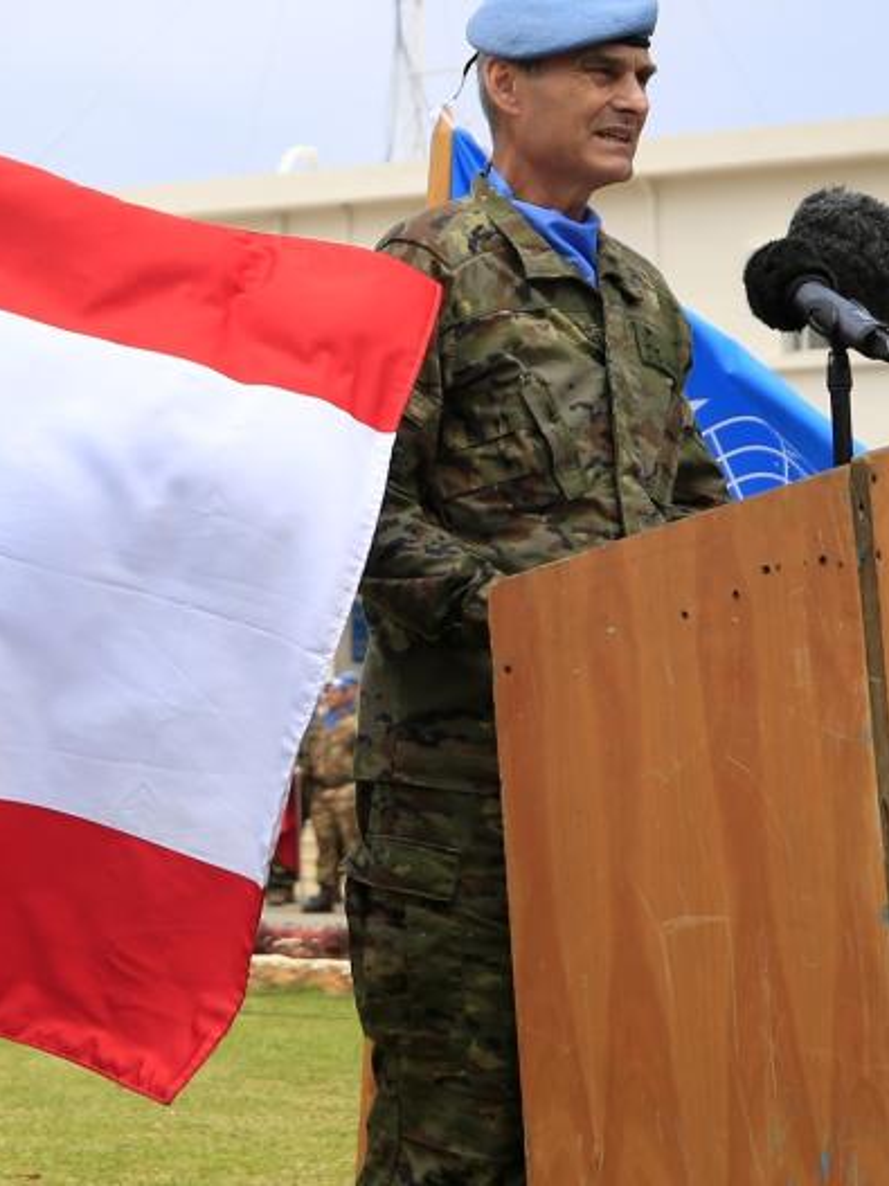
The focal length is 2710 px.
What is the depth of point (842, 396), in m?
3.570
